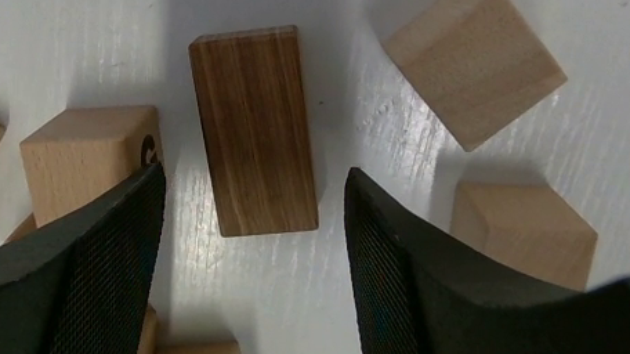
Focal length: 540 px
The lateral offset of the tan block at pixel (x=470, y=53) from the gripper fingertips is 5.3 centimetres to the right.
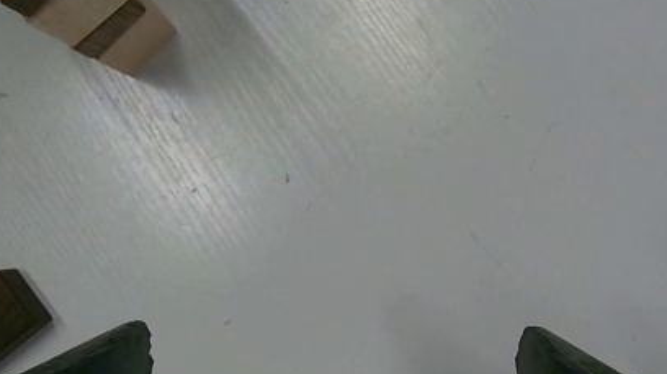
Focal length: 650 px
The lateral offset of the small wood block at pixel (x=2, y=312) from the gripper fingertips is 15.0 centimetres to the left.
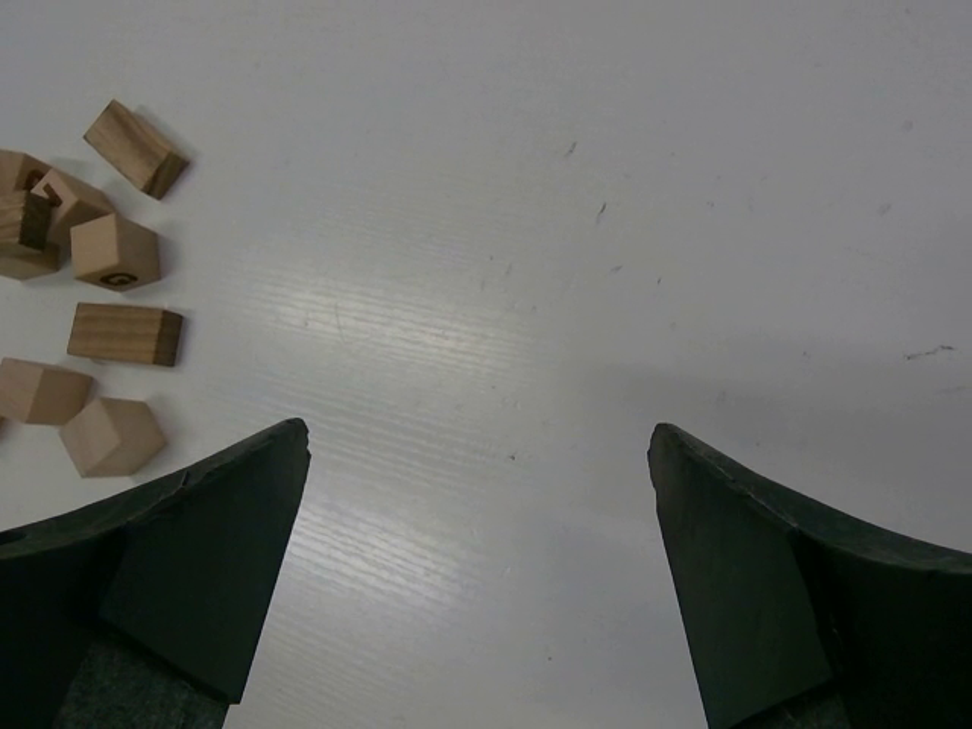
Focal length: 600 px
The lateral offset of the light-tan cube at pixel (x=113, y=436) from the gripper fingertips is 18.4 centimetres to the left.
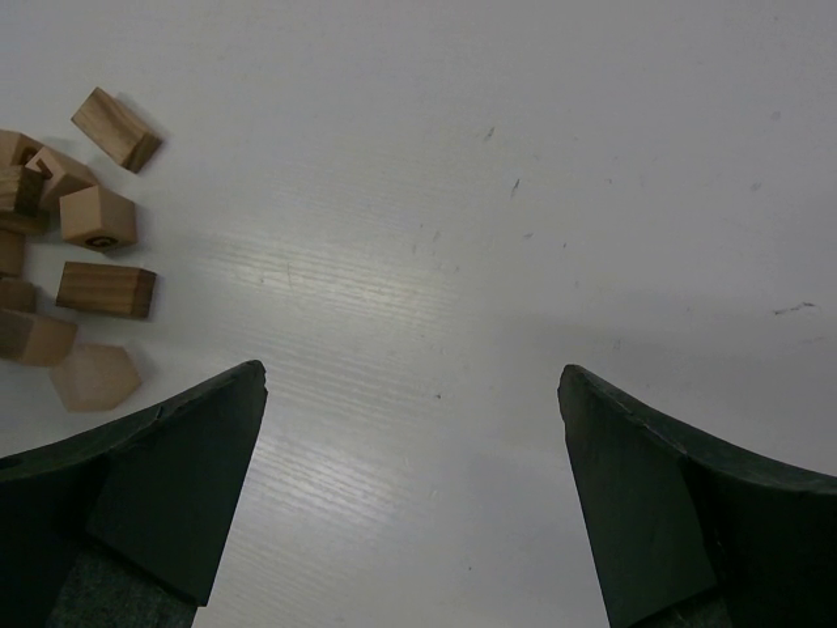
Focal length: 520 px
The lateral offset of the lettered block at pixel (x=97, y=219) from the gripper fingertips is 19.8 centimetres to the left.
